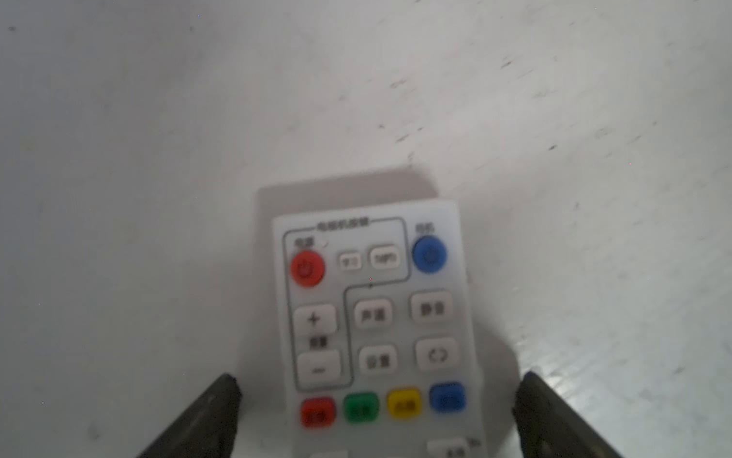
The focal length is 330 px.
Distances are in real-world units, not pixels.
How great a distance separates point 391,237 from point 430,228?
1.0 cm

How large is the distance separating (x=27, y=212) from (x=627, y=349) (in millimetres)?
177

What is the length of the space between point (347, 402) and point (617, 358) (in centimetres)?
7.6

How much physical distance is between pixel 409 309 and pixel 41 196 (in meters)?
0.111

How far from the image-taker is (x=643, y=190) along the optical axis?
0.292 feet

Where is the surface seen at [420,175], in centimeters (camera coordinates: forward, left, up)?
(9.2, -1.6, 1.5)

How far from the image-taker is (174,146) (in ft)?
0.313

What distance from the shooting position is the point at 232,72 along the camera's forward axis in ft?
0.306

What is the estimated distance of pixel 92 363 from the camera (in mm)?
100

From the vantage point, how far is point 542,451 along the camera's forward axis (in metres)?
0.084

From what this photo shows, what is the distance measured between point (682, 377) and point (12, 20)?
21.7 cm

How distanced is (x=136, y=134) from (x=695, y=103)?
16.1 cm

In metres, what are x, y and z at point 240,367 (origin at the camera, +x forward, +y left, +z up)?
(0.099, 0.036, -0.037)

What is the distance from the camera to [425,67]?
9.0cm

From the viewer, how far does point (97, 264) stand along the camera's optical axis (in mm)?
98

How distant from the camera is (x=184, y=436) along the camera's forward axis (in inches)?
2.92

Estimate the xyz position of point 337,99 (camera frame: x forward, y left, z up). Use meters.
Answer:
(0.092, 0.008, 0.035)

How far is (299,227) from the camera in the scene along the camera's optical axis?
0.273 feet

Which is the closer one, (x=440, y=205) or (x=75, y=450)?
(x=440, y=205)
